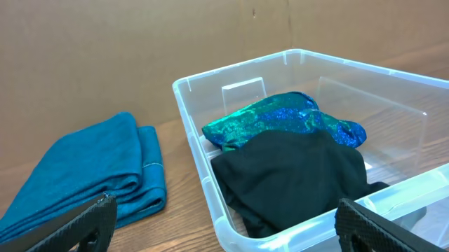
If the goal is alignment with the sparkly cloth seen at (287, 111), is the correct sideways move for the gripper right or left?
right
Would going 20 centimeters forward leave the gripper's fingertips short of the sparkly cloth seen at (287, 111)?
yes
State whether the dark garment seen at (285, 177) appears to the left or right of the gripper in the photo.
right
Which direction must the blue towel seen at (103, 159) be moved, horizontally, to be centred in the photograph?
right
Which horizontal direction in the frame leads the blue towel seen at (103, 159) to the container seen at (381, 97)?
right
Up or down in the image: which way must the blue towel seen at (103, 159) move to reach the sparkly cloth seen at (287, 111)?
up
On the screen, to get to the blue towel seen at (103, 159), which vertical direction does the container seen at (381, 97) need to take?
down
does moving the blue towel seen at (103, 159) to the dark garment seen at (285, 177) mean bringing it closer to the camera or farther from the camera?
closer
